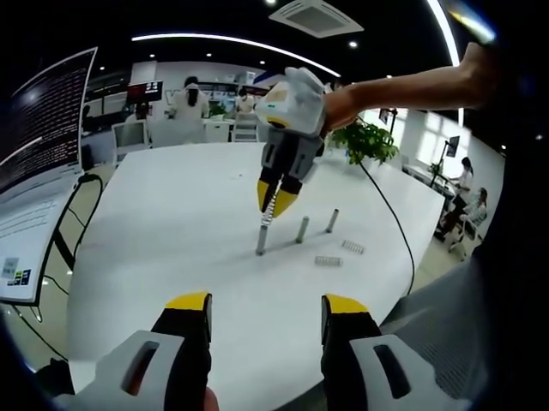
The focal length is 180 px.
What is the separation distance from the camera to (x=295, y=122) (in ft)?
0.595

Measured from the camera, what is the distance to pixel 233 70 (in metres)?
4.331

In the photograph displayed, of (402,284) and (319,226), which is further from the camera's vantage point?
(319,226)

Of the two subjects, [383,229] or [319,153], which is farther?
[383,229]

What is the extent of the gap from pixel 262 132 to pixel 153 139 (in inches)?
78.03

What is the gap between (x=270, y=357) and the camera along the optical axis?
16.7 cm

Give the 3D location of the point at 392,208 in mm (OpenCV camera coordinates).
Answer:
(493, -23, 610)

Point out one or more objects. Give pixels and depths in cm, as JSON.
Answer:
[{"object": "end pin", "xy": [260, 241], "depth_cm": 30.3}, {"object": "held spring", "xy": [267, 212], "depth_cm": 28.0}]

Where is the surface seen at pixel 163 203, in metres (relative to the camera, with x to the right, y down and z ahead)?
(-0.274, -0.028, 0.412)

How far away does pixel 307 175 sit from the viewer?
234 mm

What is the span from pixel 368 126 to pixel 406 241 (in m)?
0.641

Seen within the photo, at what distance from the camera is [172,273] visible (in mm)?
248

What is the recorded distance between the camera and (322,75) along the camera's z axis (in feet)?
15.115

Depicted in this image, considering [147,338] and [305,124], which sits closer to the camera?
[147,338]

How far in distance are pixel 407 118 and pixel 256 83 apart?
491.7cm

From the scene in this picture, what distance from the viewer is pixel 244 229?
0.374m

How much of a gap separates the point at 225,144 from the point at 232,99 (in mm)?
4737

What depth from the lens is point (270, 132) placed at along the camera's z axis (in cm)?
24.8
